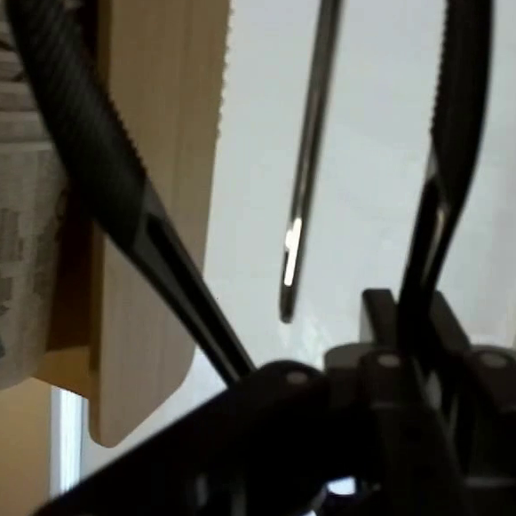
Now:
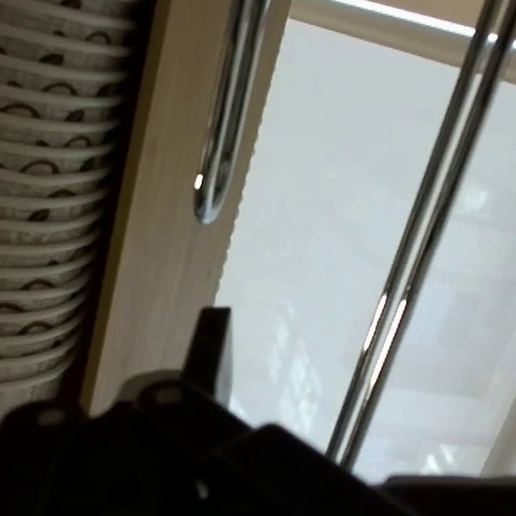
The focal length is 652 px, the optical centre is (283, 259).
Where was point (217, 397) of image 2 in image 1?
on the gripper
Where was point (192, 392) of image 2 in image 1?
on the gripper
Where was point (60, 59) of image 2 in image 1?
out of view
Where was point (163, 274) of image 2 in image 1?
[165, 35]
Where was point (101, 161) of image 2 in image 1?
out of view
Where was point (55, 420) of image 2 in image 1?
on the gripper
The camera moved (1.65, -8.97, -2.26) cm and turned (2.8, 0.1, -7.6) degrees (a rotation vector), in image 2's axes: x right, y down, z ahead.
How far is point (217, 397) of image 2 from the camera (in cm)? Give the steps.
Same point in image 1: it moves with the camera, so can't triangulate
Estimated depth ≈ 12.9 cm
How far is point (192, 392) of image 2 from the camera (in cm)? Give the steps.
Same point in image 1: it moves with the camera, so can't triangulate
Estimated depth ≈ 11.5 cm
